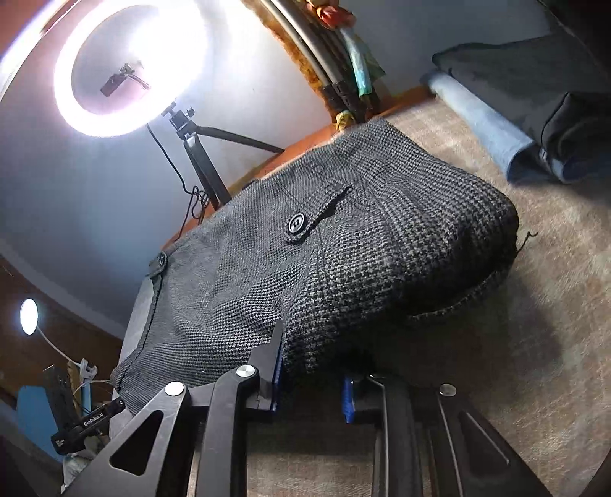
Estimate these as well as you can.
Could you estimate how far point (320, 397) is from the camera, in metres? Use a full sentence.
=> Point (320, 397) is at a depth of 0.120 metres.
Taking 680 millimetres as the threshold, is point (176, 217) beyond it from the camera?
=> No
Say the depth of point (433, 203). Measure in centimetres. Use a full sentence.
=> Measured from the camera, point (433, 203) is 9.1 centimetres away.
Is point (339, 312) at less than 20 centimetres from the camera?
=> Yes
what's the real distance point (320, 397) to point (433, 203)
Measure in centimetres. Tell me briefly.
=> Straight-line distance, point (320, 397) to point (433, 203): 11.8 centimetres.
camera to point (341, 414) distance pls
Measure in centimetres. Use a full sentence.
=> From where the picture was taken, point (341, 414) is about 10.9 centimetres away.
